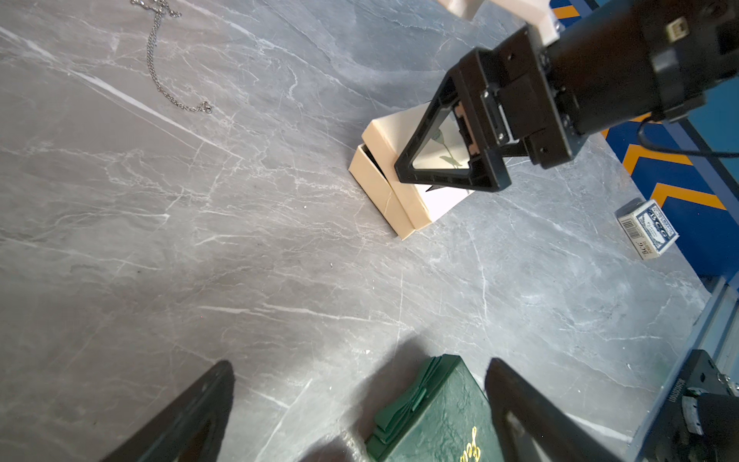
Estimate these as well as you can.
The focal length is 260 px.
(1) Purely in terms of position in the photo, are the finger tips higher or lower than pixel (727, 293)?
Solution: lower
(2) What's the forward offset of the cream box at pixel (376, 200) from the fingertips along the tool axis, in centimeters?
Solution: 16.4
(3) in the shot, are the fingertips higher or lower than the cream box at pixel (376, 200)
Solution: lower
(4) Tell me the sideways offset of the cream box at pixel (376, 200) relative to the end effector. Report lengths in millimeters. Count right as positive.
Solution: 14
